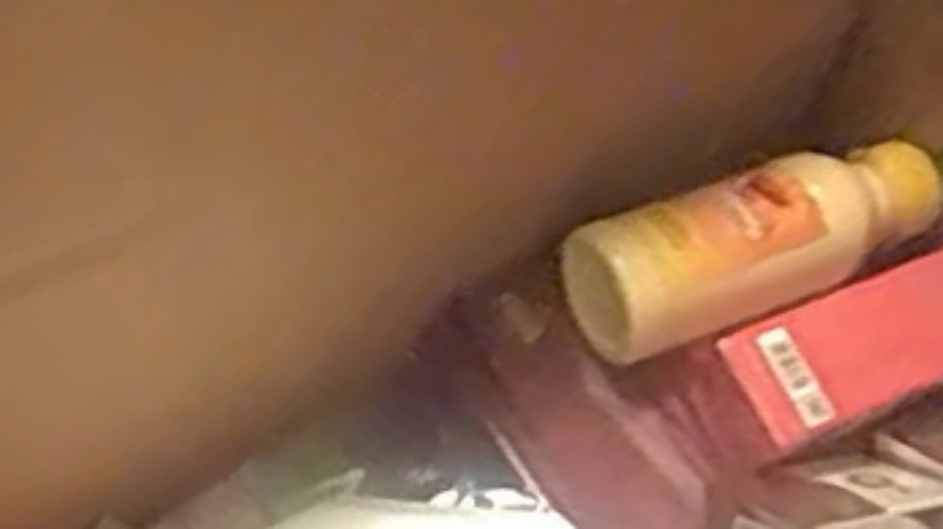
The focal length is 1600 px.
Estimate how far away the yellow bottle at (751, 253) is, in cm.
46.7
